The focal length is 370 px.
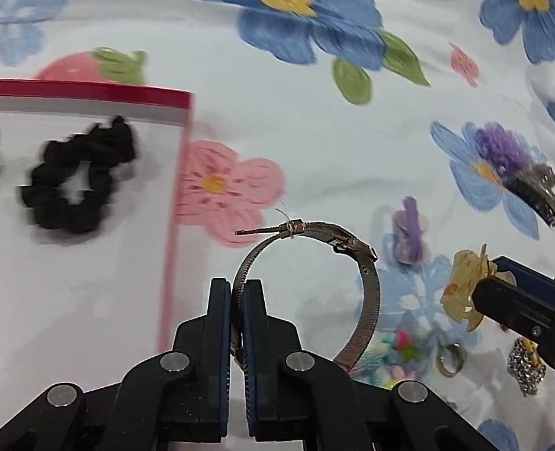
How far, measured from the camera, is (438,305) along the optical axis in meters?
0.243

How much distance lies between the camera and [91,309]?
0.554 ft

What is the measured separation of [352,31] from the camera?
0.373m

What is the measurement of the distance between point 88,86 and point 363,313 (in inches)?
8.71

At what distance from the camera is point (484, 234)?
29.6 cm

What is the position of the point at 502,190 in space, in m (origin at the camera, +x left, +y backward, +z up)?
(-0.239, -0.331, 0.032)

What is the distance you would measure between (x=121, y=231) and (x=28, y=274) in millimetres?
61

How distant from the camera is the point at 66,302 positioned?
0.544ft

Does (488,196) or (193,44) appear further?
(488,196)

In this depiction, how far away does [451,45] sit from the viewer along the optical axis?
483 millimetres

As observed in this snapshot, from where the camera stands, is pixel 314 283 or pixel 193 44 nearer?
pixel 314 283

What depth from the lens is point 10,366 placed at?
0.453ft

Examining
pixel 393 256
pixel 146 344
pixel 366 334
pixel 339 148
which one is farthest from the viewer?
pixel 339 148

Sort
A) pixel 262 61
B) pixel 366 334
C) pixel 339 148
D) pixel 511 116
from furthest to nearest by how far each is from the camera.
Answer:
pixel 511 116 > pixel 262 61 > pixel 339 148 > pixel 366 334

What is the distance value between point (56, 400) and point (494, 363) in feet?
0.935

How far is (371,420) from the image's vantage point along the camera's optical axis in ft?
0.228

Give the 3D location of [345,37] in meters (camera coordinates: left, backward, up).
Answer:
(-0.082, -0.371, 0.210)

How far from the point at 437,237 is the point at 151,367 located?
0.253 m

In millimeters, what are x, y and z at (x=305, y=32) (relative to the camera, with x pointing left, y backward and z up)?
(-34, -348, 202)

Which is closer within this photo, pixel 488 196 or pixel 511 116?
pixel 488 196

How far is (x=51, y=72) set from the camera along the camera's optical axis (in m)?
0.233

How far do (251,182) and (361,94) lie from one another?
0.555 feet

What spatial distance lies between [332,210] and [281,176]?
0.043 metres
